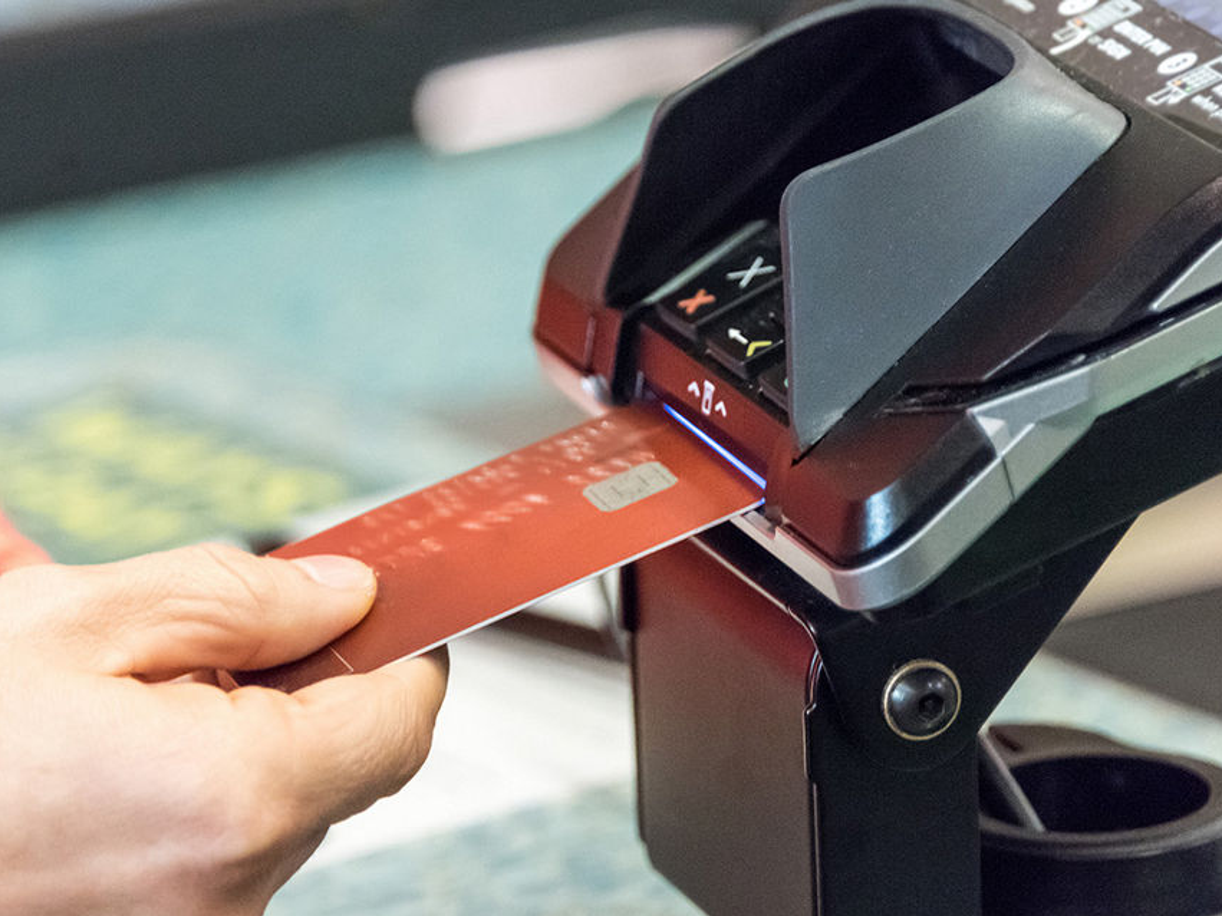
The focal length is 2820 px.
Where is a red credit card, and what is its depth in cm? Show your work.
Pixel: (517, 533)
Opposite edges: (234, 674), (712, 448)
Apparent span = √((712 − 234)² + (674 − 448)²) = 529 px
Physical span ≈ 7.0 cm
Depth = focal length × physical span / apparent span = 2820 × 7.0 / 529 = 37.3 cm
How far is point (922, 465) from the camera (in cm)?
34.8
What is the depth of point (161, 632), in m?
0.37
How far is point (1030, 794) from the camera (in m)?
0.42
